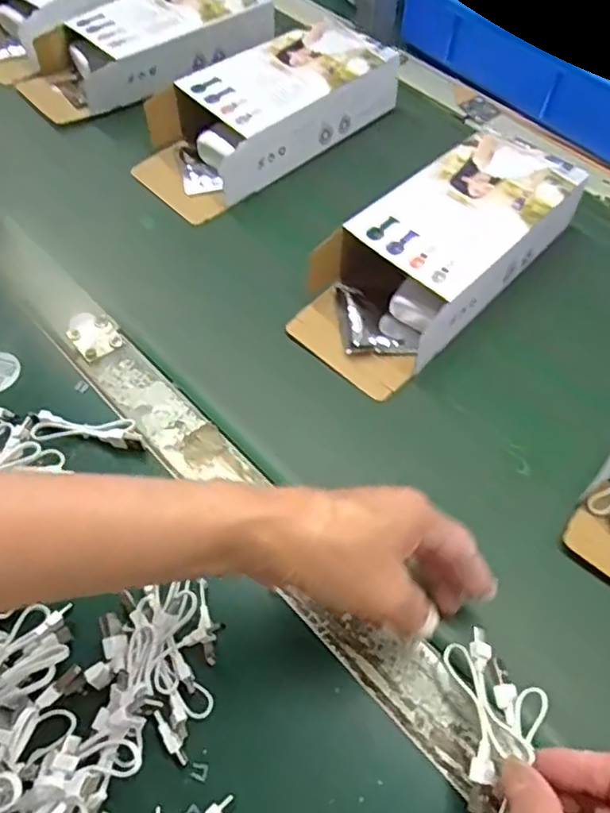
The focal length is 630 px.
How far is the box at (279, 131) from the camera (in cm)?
57.2
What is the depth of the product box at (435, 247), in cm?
48.4
